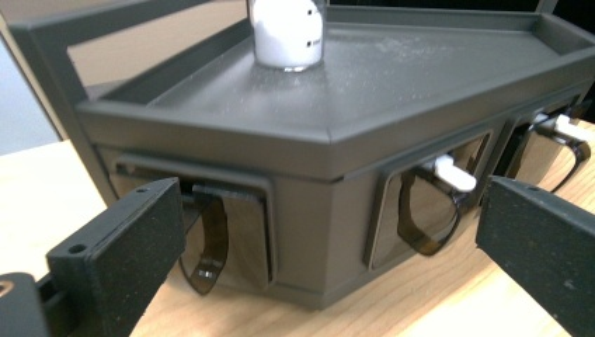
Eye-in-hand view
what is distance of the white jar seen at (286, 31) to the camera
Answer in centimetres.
21 centimetres
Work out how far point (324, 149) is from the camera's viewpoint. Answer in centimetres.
10 centimetres
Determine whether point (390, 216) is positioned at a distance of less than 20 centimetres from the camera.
yes
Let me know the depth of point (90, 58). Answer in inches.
46 inches
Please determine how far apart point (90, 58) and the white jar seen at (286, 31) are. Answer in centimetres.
129 centimetres
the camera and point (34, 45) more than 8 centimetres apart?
yes
